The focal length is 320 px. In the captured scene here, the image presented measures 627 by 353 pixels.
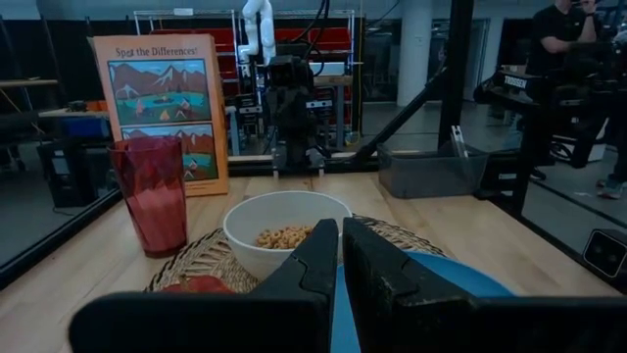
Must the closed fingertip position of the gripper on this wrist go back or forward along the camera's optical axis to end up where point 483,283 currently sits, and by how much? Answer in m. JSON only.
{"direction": "forward", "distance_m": 0.220}

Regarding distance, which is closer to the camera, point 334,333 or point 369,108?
point 334,333

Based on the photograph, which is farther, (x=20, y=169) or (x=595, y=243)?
(x=20, y=169)

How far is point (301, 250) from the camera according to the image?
7.8cm

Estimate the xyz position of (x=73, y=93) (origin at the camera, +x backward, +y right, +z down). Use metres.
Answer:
(-3.567, -2.747, -0.977)

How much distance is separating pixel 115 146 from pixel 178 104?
0.202 m

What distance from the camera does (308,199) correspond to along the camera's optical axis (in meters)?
0.442

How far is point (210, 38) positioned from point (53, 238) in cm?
41.1

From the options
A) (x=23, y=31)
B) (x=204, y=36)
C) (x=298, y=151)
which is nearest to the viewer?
(x=204, y=36)

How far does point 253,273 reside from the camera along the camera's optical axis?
0.347m

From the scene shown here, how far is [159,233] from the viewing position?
0.430 metres

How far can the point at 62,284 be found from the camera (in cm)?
38.8

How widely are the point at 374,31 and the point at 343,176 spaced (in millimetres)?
5077

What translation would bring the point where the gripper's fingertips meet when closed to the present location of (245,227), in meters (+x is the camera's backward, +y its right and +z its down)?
(-0.295, -0.100, 0.043)

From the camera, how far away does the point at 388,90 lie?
17.845ft

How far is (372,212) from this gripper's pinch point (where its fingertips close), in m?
0.473

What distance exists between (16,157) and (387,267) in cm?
508.6

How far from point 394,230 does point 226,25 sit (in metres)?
4.840

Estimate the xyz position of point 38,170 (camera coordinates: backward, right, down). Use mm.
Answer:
(-3758, -3316, -114)

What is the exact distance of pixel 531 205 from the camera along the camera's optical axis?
268.6cm

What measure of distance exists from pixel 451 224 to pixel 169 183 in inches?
17.09

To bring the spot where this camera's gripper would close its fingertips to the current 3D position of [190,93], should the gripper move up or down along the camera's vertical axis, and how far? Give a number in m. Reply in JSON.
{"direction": "up", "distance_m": 0.180}

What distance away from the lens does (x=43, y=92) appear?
340.8 cm

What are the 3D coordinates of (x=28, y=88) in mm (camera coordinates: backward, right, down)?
(-3359, -3067, -972)

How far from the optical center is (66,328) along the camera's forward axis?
1.055 ft

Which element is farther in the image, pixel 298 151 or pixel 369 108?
pixel 369 108

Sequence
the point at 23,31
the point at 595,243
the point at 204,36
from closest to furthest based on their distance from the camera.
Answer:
the point at 595,243
the point at 204,36
the point at 23,31
